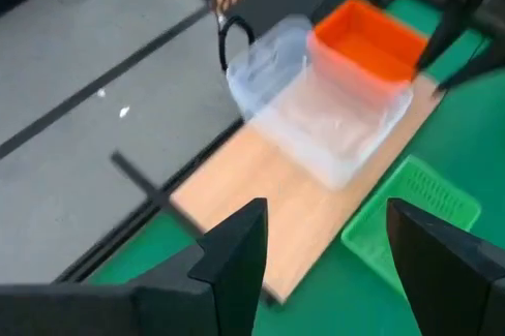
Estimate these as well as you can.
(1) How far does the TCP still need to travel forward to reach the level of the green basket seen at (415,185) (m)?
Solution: roughly 0.333 m
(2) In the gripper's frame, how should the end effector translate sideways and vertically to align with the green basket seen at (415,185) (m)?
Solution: 0.155 m to the right and 0.149 m down
